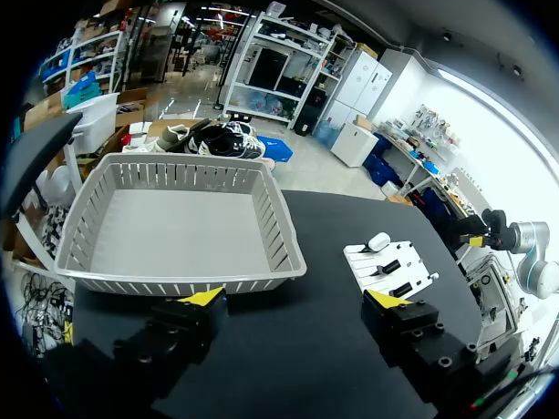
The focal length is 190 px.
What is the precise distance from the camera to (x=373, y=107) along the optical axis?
3028 millimetres

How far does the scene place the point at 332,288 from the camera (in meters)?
0.313

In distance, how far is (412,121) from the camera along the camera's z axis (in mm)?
2821

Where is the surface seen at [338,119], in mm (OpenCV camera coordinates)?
(1033, -1643, 3099)

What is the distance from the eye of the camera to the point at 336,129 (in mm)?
2993

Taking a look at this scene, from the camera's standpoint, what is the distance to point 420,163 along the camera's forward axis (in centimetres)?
228.1

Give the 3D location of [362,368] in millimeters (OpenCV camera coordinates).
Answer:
(127, 255, 208)

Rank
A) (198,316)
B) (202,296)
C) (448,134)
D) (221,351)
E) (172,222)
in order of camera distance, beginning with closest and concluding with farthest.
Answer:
(198,316)
(202,296)
(221,351)
(172,222)
(448,134)

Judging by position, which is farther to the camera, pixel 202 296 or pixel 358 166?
pixel 358 166

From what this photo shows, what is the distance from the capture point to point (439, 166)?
7.729 feet

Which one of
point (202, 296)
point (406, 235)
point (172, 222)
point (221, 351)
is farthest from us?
point (406, 235)

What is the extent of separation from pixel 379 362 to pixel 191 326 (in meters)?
0.337

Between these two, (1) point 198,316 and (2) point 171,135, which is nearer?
(1) point 198,316

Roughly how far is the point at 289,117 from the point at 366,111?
1.473 m

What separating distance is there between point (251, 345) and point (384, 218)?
53.9 centimetres

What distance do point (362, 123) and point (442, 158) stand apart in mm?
1550

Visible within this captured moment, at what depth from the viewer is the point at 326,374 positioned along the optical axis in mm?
193

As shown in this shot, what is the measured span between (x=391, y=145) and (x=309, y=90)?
1.867 metres

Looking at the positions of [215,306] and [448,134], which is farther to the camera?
[448,134]

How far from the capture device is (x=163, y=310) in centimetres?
6.6

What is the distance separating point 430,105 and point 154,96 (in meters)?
5.146

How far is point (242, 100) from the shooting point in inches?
108.36

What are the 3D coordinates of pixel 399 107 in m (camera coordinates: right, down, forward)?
(2.346, -2.109, 2.919)
